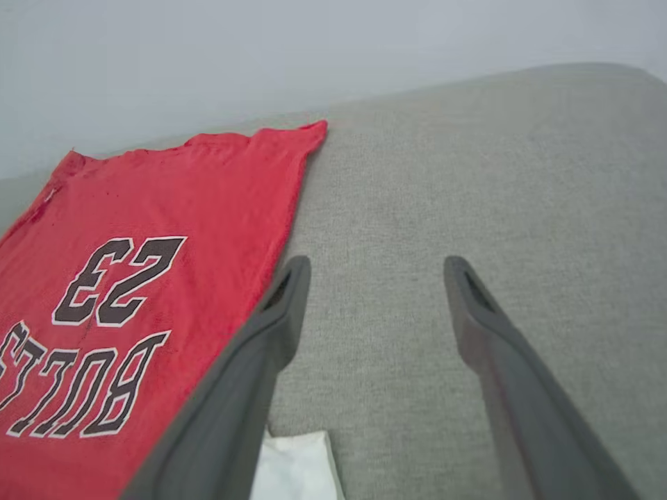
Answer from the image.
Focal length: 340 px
Input: From point (31, 207), how far is point (392, 360)? Report lengths in millimeters.
Output: 442 millimeters.
Input: Please report the distance between the lens and point (310, 231). Report lengths in millimeters.
Output: 265 millimeters.
Input: distance camera point (128, 244)
Report lengths in millimeters.
Output: 317 millimeters.
